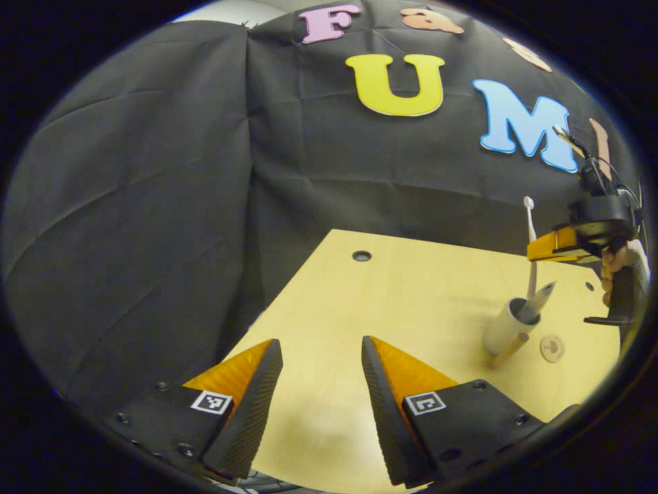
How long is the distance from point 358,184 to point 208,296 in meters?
0.747

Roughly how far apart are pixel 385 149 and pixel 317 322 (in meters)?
0.651

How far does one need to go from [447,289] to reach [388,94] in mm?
738

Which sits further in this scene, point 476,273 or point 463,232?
point 463,232

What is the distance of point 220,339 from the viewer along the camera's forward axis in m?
0.789

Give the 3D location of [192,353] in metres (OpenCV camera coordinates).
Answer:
(-0.537, 0.478, 0.637)

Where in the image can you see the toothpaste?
(537, 302)

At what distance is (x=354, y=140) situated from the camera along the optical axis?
2.264 feet

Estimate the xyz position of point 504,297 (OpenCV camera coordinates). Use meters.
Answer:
(0.466, 0.149, 0.420)

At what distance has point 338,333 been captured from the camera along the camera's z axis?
15.06 inches

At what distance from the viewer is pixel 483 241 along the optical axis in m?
0.647

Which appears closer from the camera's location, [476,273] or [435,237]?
[476,273]

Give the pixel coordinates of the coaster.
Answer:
(552, 347)

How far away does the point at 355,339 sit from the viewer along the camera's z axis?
367 mm

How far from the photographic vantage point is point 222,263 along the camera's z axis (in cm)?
79.6

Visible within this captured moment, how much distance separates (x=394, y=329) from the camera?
1.253 ft

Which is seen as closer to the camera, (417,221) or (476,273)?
(476,273)

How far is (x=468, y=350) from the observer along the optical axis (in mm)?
309

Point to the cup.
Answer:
(507, 326)

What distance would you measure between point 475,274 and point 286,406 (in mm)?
592

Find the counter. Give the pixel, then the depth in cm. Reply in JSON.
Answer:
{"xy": [408, 302], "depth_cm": 45.0}
